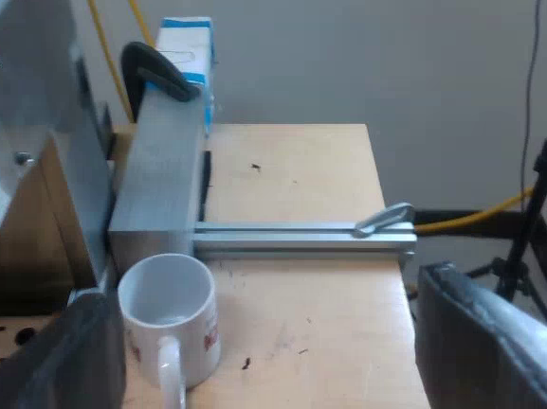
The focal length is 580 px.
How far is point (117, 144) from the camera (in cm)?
80.2
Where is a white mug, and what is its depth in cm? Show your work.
Pixel: (166, 293)
Endpoints: (157, 256), (191, 386)
Apparent size = √((191 − 157)² + (386 − 256)²) = 134 px
Real size ≈ 11.9 cm
Depth = focal length × real size / apparent size = 580 × 11.9 / 134 = 51.5 cm
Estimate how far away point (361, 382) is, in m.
0.526
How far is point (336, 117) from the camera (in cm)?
151.1
